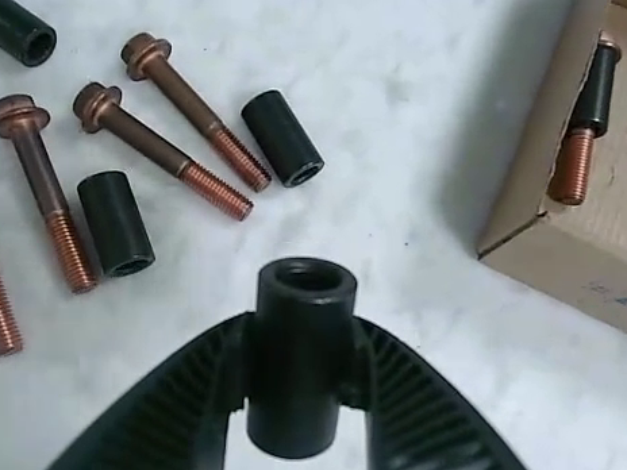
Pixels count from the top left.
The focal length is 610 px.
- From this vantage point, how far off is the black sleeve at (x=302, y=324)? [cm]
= 11.2
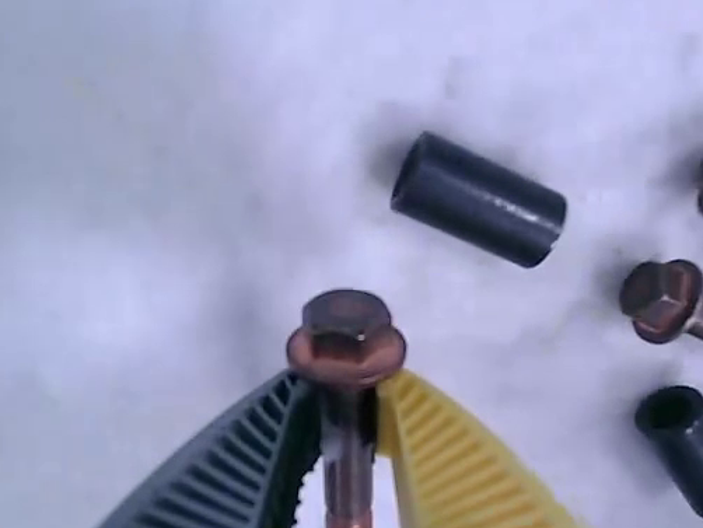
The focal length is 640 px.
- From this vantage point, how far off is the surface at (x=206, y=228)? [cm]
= 13.4
